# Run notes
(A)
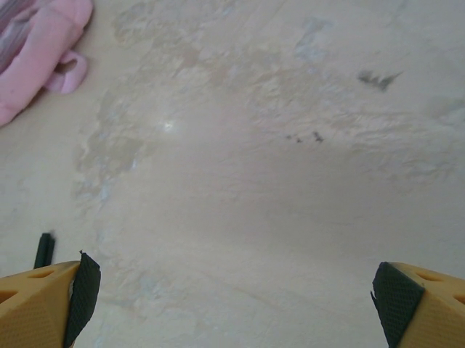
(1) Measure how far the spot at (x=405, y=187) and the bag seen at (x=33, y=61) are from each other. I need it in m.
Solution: Approx. 0.425 metres.
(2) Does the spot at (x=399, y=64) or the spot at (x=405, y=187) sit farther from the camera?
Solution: The spot at (x=399, y=64).
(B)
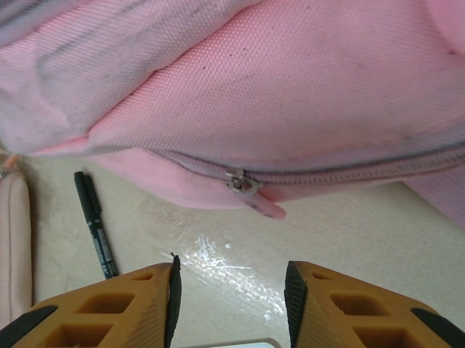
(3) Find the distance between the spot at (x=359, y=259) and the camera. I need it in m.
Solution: Approx. 0.151 metres.
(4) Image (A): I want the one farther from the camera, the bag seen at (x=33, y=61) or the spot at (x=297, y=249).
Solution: The bag seen at (x=33, y=61).
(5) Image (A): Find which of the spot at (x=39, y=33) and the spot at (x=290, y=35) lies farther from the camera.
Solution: The spot at (x=39, y=33).
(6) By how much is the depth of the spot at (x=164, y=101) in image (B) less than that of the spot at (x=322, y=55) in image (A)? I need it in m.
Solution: 0.197 metres.
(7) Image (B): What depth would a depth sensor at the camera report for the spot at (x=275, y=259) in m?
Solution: Approx. 0.173 metres.
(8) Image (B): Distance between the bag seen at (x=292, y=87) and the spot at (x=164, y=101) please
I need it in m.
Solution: Approx. 0.036 metres.
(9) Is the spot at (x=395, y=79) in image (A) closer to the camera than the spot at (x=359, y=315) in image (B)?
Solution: Nope.
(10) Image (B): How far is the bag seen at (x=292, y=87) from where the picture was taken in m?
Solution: Approx. 0.076 metres.
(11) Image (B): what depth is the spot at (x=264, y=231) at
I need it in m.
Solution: Approx. 0.176 metres.
